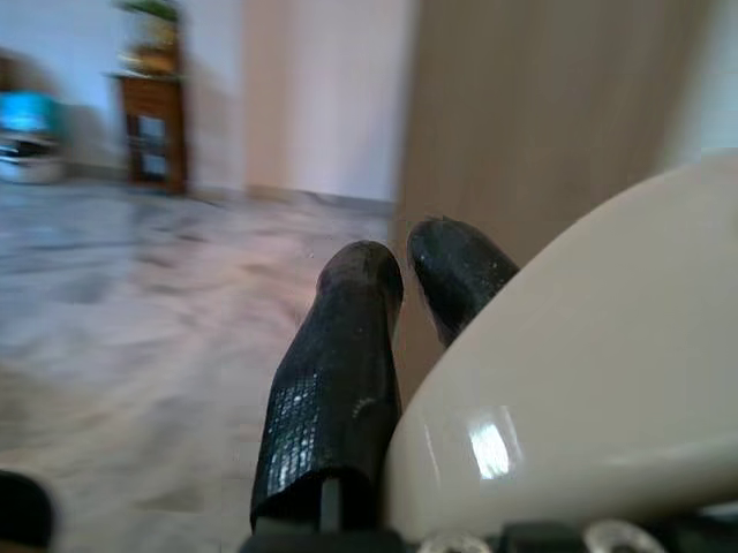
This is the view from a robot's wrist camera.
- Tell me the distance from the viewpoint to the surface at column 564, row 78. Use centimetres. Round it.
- Looks like 79 centimeters.
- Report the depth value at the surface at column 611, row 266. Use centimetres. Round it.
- Close to 7 centimeters.
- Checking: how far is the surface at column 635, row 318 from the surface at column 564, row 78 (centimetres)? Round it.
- I get 85 centimeters.
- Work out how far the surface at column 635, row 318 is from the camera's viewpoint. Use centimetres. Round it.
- Somewhere near 7 centimeters.
